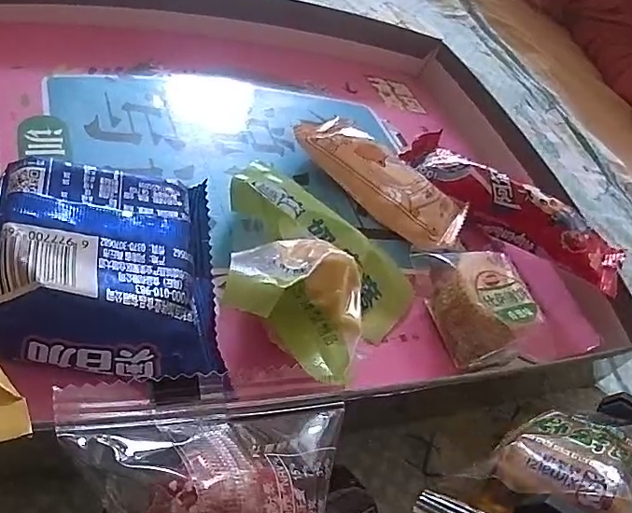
Check which of point (499, 82) and point (474, 196) is farther from the camera. -> Farther: point (499, 82)
In the actual world, point (474, 196) is how far from point (499, 82) (inches)? -> About 9.8 inches.
is point (131, 472) closer than 1.7 inches to the camera
Reply YES or NO. -> NO.
Need to know if point (257, 429) is further from the camera than point (172, 200). Reply YES or NO. -> NO.
How far is point (172, 200) to point (183, 221) (inches)? -> My estimate is 0.3 inches.
Which of point (183, 221) and point (337, 423) is at the greater distance from the camera? -> Point (183, 221) is further away.
